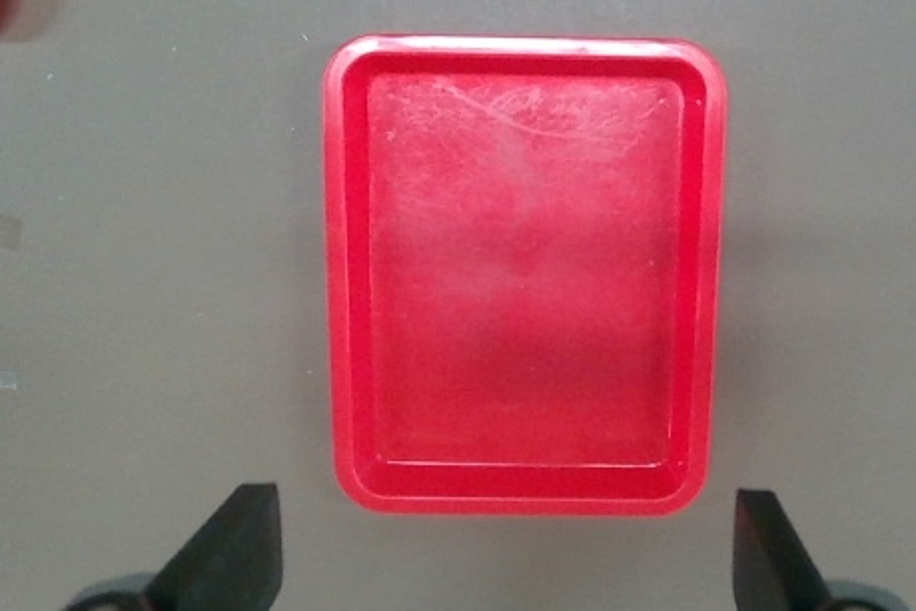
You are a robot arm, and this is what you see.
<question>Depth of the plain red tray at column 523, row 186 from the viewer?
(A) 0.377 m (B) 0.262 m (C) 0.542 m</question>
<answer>C</answer>
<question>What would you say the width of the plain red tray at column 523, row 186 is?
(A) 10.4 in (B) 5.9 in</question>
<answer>A</answer>
